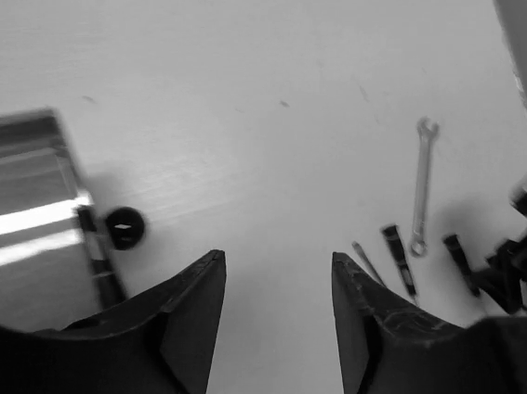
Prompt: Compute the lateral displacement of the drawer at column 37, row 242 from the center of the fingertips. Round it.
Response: Approximately 16 cm left.

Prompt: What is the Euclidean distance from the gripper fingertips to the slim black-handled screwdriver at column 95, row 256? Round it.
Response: 16 cm from the fingertips.

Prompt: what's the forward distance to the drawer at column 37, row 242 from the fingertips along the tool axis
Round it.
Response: About 5 cm.

